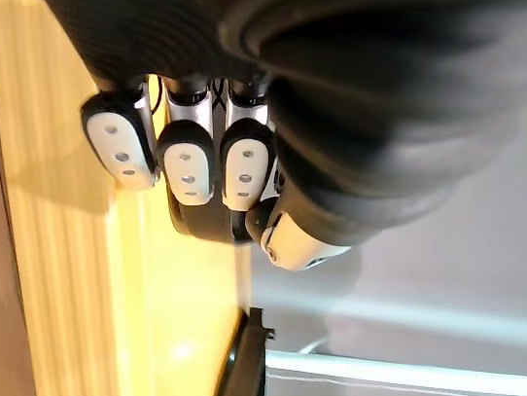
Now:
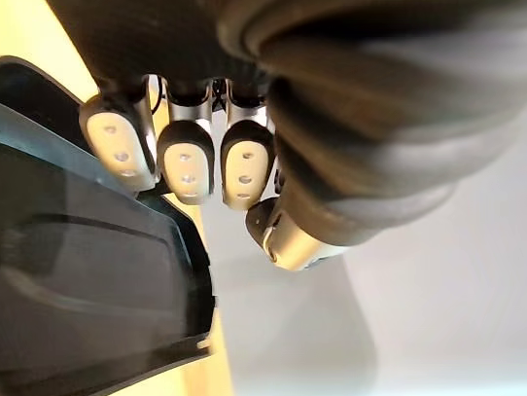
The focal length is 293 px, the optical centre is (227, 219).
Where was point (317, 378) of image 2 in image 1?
[307, 278]
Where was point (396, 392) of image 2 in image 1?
[366, 299]
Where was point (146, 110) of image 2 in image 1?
on the gripper
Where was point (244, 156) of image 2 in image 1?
on the gripper
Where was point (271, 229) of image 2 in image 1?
on the gripper
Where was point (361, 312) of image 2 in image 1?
hidden
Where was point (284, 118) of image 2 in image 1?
on the gripper
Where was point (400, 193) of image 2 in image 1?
on the gripper
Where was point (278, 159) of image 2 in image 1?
on the gripper
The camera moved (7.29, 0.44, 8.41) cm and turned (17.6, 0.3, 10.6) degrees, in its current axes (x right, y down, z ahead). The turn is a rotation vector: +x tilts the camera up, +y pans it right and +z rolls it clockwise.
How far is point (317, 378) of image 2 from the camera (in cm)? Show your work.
Same point in image 1: (307, 278)
Lens distortion: small
Corrected for the turn = (307, 278) rotated by (-17.6, -0.3, -10.6) degrees = (334, 362)
Disparity in x = 334 - 317 = 17 px
Pixels from centre = 334 - 227 = 107 px
Depth = (focal length · move right - pixels from centre · move ahead) / disparity = (293 · 7.29 - 107 · 8.41) / 17 = (2135.97 - 899.87) / 17 = 1236.1 / 17 = 72.7 cm
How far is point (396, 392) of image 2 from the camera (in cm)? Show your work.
Same point in image 1: (366, 299)
Lens distortion: small
Corrected for the turn = (366, 299) rotated by (-17.6, -0.3, -10.6) degrees = (405, 375)
Disparity in y = 375 - 392 = -17 px
Pixels from centre = 375 - 219 = 156 px
Depth = (focal length · move down - pixels from centre · move ahead) / disparity = (293 · 0.44 - 156 · 8.41) / (-17) = (128.92 - 1311.96) / (-17) = -1183.04 / (-17) = 69.6 cm
